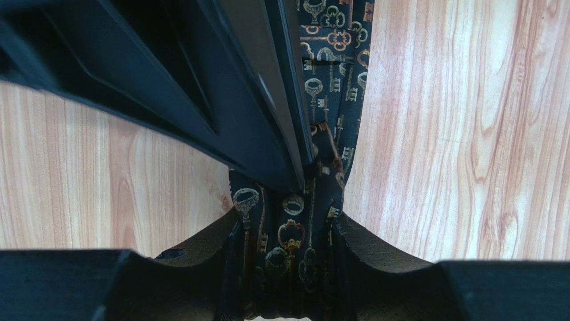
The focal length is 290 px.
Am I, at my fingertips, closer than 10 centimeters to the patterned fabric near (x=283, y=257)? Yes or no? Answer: yes
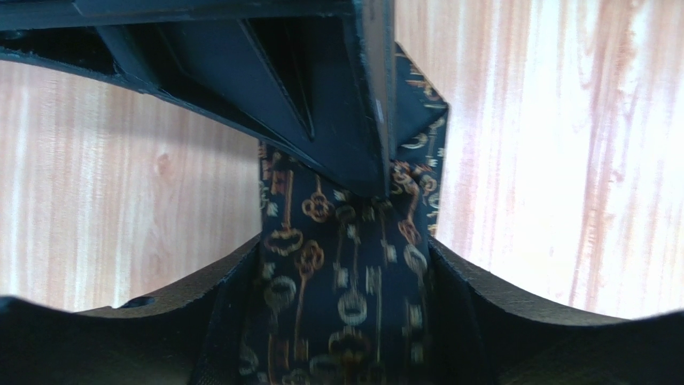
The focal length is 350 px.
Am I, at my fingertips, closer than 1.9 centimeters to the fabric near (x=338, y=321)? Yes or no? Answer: no
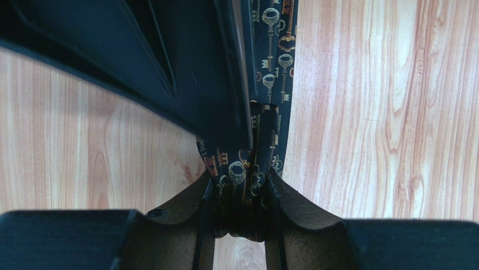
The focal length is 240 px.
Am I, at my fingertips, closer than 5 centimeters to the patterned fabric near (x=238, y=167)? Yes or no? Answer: yes
